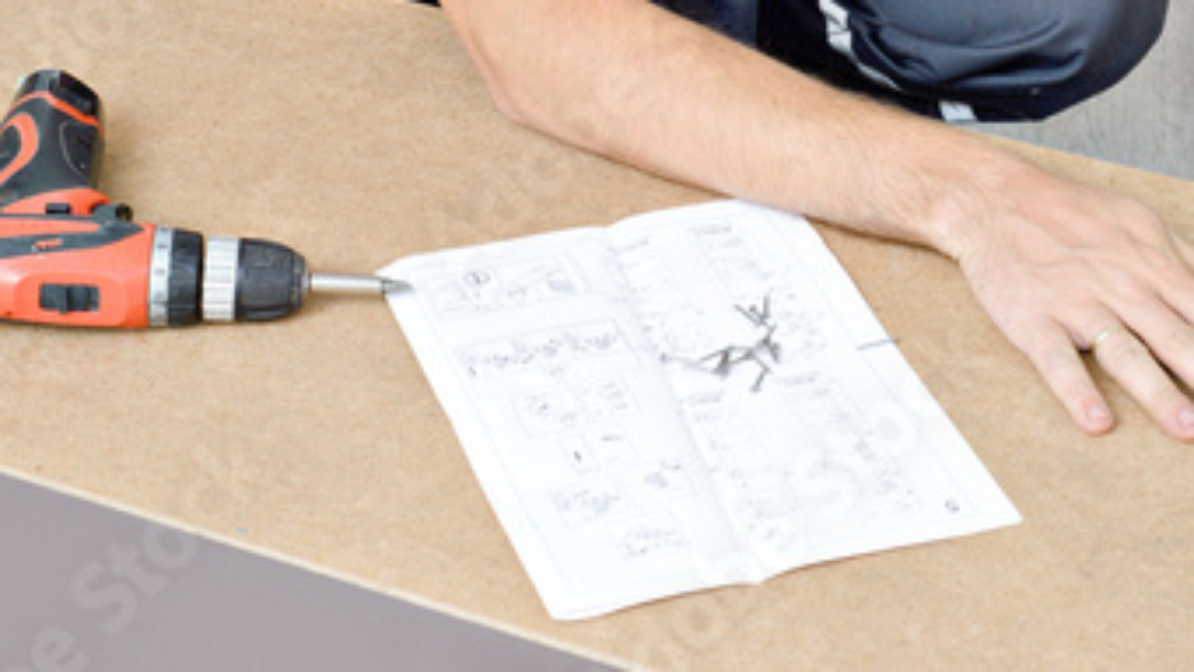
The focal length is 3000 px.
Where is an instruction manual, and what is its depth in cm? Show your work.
Location: (684, 407)
Edge pixels: (397, 316), (1006, 498)
Span in the image = √((1006 - 397)² + (498 - 316)²) = 636 px
Physical span ≈ 33.5 cm
Depth = focal length · physical span / span in the image = 3000 · 33.5 / 636 = 158.0 cm
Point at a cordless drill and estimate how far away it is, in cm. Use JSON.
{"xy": [89, 239], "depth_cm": 162.3}
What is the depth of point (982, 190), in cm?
167.9
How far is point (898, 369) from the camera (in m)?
1.61
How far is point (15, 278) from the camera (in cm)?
161.3
